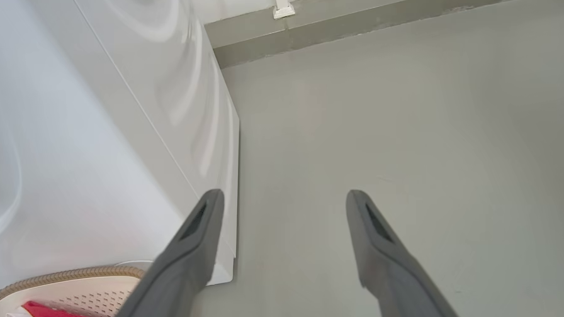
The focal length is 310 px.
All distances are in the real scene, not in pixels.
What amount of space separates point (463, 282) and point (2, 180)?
56.5 cm

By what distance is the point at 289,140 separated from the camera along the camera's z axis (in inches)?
28.16

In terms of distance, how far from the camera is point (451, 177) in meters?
0.551

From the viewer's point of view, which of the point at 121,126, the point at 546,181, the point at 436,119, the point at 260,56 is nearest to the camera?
the point at 121,126

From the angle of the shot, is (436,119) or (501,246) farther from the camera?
(436,119)

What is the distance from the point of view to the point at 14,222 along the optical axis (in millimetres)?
323

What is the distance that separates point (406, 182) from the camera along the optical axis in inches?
22.16

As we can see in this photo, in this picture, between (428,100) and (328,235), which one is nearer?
(328,235)

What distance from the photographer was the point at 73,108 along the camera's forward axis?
23.9cm

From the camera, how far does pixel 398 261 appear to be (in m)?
0.079

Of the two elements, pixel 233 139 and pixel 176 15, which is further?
pixel 233 139

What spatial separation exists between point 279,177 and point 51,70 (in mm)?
460

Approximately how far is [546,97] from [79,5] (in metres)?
0.811

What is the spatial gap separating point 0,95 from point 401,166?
1.878 feet

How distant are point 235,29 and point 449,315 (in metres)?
1.138

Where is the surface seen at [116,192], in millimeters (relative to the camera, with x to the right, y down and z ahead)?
(-167, 35, 307)

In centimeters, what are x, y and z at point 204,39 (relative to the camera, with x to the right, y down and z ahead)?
(-15.3, -23.5, 62.2)

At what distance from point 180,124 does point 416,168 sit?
1.401ft

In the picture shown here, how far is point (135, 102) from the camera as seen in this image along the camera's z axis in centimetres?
29.3

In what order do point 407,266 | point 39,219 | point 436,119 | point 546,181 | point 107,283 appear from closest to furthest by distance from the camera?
1. point 407,266
2. point 39,219
3. point 107,283
4. point 546,181
5. point 436,119

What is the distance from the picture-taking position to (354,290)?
442 millimetres

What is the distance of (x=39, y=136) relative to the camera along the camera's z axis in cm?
25.4

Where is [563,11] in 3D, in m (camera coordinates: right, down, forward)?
(0.787, -0.412, 0.873)
